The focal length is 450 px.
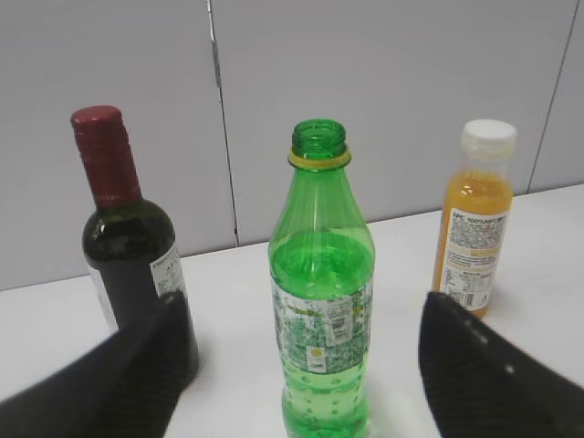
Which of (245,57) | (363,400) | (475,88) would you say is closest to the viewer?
(363,400)

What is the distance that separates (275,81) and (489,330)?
1.307 feet

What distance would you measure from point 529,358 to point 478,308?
35.5cm

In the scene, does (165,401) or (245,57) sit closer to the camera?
(165,401)

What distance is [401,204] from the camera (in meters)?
0.586

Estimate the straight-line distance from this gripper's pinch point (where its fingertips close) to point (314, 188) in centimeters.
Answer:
10.8

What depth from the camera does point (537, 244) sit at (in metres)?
0.519

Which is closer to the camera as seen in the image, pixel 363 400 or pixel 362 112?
pixel 363 400

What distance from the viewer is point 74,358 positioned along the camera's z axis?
0.362m

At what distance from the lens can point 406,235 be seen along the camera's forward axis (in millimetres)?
518

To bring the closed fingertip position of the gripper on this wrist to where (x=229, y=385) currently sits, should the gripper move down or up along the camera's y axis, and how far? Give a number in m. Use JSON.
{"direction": "down", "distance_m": 0.103}

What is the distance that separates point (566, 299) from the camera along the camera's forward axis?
17.32 inches

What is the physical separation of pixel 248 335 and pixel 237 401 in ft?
0.205

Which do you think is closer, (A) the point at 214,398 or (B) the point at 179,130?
(A) the point at 214,398

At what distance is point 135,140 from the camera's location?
0.449 meters

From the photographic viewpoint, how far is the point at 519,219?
565mm

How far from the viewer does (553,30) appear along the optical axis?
522mm

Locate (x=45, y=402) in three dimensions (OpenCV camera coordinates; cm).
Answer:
(-3.8, 3.0, 6.9)

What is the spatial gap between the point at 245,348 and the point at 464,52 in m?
0.393

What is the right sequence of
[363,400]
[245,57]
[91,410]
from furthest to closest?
1. [245,57]
2. [363,400]
3. [91,410]

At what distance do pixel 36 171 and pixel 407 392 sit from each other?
0.384 metres

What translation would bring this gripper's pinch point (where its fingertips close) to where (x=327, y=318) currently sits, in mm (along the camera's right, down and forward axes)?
(15, 26, 115)

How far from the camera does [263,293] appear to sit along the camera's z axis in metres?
0.429

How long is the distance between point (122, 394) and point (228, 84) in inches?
15.70

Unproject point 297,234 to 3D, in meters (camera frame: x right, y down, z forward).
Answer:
(0.002, 0.014, 0.228)

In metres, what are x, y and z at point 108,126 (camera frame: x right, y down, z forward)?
(-0.105, -0.045, 0.253)

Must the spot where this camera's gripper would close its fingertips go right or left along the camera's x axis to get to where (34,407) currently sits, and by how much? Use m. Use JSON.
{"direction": "left", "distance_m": 0.042}
